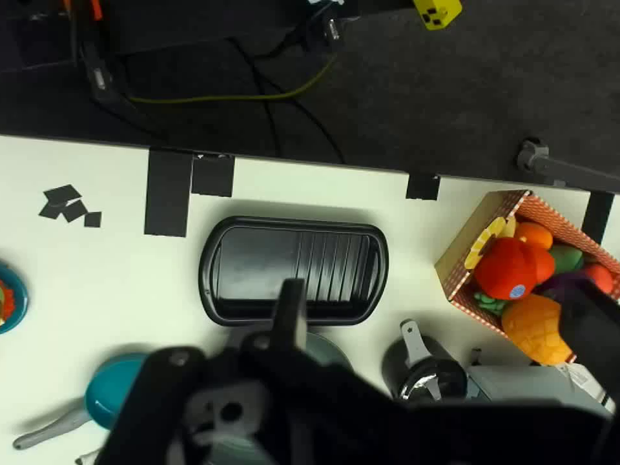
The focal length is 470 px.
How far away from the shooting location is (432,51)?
1.33 metres

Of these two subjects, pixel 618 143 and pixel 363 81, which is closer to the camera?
pixel 363 81

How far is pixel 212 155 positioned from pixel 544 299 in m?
0.47

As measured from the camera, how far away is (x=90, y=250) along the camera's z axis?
2.009 feet

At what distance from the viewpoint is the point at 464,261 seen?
0.60m

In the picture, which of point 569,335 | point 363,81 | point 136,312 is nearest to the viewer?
point 569,335

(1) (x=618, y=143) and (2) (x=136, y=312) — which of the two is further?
(1) (x=618, y=143)

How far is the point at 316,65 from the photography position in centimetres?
130.4

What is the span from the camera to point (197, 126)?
1309 millimetres

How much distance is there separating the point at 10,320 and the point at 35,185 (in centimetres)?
16.7

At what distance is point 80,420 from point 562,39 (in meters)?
1.53

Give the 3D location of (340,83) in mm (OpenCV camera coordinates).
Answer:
(87, -416, 1323)

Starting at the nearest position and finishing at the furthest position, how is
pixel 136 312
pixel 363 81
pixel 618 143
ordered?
pixel 136 312
pixel 363 81
pixel 618 143

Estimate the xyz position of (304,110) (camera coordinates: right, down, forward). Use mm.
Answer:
(-14, -341, 1332)

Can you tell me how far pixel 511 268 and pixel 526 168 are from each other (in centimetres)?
99.0

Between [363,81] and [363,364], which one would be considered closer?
[363,364]

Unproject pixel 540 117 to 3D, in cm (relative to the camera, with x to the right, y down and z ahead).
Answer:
(71.7, -36.0, 143.8)

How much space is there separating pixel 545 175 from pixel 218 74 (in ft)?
3.37

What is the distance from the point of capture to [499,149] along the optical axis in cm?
144.9

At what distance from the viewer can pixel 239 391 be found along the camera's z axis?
11.4cm

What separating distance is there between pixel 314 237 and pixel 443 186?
0.20 metres

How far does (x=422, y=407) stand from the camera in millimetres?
91

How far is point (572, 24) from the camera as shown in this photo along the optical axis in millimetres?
1363
